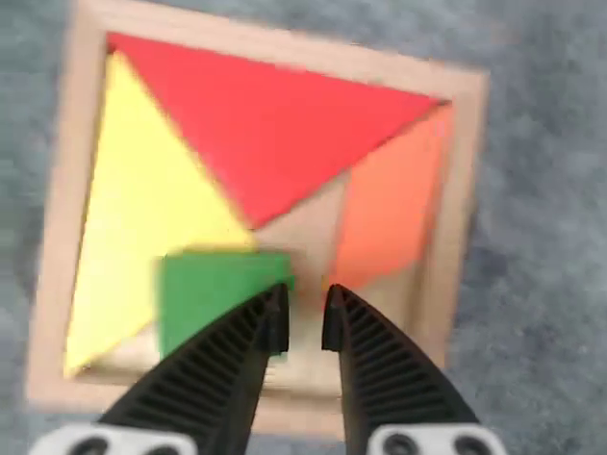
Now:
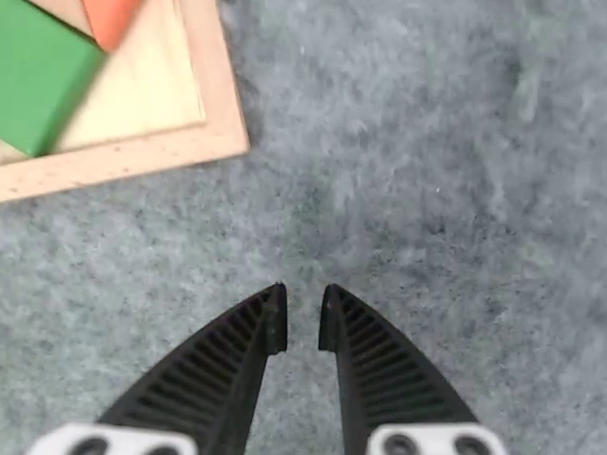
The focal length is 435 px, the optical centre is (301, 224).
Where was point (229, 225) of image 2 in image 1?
out of view
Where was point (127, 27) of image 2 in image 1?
hidden
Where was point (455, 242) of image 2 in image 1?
out of view
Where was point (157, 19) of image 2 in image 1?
hidden
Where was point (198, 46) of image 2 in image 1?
hidden
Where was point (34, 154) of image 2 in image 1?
hidden
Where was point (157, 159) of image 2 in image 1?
[327, 429]
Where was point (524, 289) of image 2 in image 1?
out of view
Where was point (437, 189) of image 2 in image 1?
out of view
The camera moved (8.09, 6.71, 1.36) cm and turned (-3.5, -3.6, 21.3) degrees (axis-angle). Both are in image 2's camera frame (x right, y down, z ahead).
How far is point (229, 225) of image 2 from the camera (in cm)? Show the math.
Same point in image 1: out of view, so can't triangulate
Depth: about 13.9 cm
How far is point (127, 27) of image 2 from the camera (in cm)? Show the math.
Same point in image 1: hidden, so can't triangulate
Depth: about 12.5 cm
